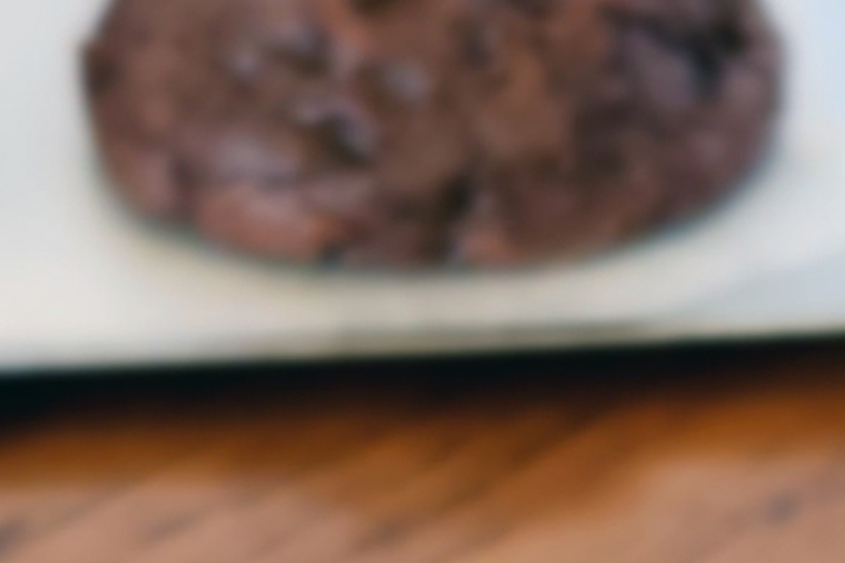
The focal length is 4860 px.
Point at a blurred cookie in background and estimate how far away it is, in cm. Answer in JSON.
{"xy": [431, 58], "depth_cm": 50.4}
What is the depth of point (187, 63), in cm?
51.3
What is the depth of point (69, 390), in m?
0.51
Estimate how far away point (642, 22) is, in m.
0.52
